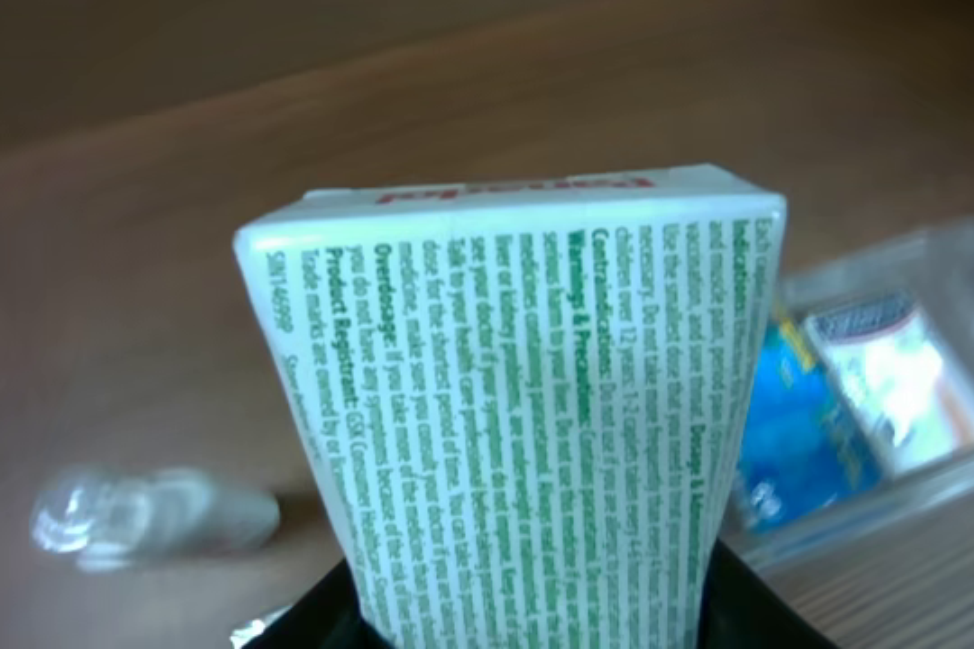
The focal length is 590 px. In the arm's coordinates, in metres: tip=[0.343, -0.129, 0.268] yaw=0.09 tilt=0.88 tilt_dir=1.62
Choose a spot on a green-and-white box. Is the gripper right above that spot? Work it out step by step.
Green-and-white box: pixel (514, 323)
Where the gripper would land: (543, 532)
Offset right in the picture: about -0.005 m
Offset up in the picture: about 0.014 m
Picture right, in the arm's axes = (cos(yaw), sin(yaw)) = (cos(0.09), sin(0.09)) = (0.996, 0.090)
Picture up, in the arm's axes = (-sin(yaw), cos(yaw)) = (-0.090, 0.996)
Move = offset right * picture right + offset up * picture up = -0.005 * (0.996, 0.090) + 0.014 * (-0.090, 0.996) = (-0.006, 0.013) m
Target = tip + move = (0.343, -0.129) + (-0.006, 0.013) = (0.337, -0.116) m
Distance to move = sqrt((-0.006)^2 + 0.013^2) = 0.014 m
Lined up (within 0.02 m)? 0.014 < 0.02, so yes
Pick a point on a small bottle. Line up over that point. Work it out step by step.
Small bottle: pixel (112, 520)
Where the gripper would land: (543, 532)
Offset right in the picture: about -0.169 m
Offset up in the picture: about 0.015 m
Picture right, in the arm's axes = (cos(yaw), sin(yaw)) = (cos(0.09), sin(0.09)) = (0.996, 0.090)
Picture up, in the arm's axes = (-sin(yaw), cos(yaw)) = (-0.090, 0.996)
Move = offset right * picture right + offset up * picture up = -0.169 * (0.996, 0.090) + 0.015 * (-0.090, 0.996) = (-0.170, 0.000) m
Target = tip + move = (0.343, -0.129) + (-0.170, 0.000) = (0.173, -0.129) m
Distance to move = sqrt((-0.170)^2 + 0.000^2) = 0.170 m
Lined up before the move (within 0.02 m)? 0.170 >= 0.02, so no
